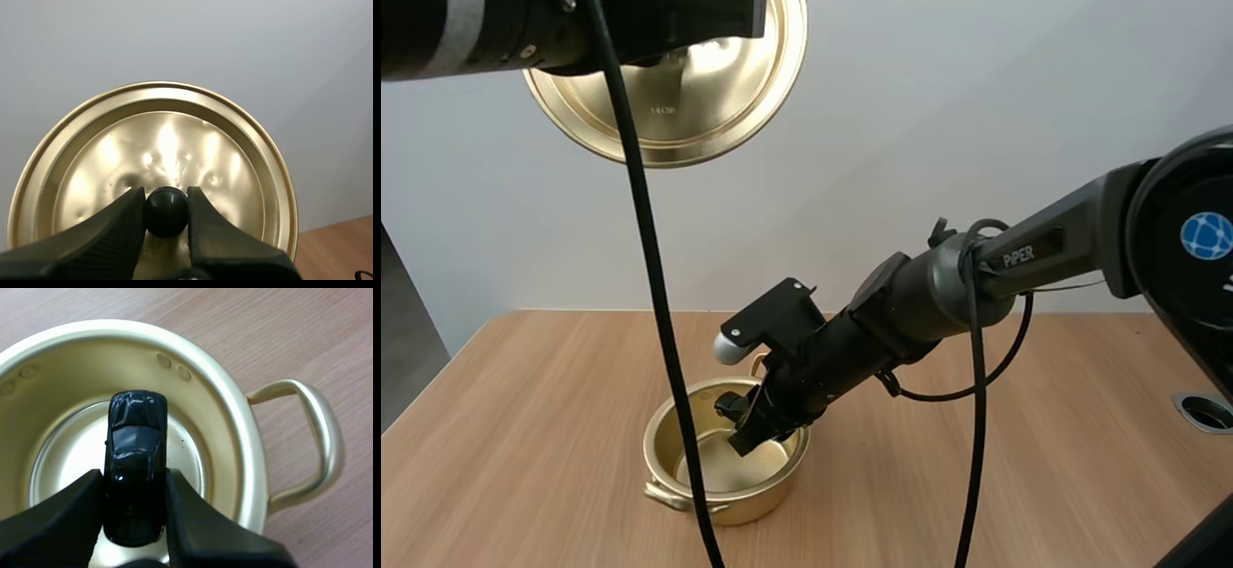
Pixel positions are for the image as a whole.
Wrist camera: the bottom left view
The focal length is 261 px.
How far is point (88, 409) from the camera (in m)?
0.19
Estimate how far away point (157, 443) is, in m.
0.11
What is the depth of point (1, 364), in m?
0.14
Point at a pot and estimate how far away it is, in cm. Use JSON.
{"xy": [222, 420], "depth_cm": 12.7}
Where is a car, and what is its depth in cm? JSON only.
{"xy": [135, 468], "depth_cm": 10.7}
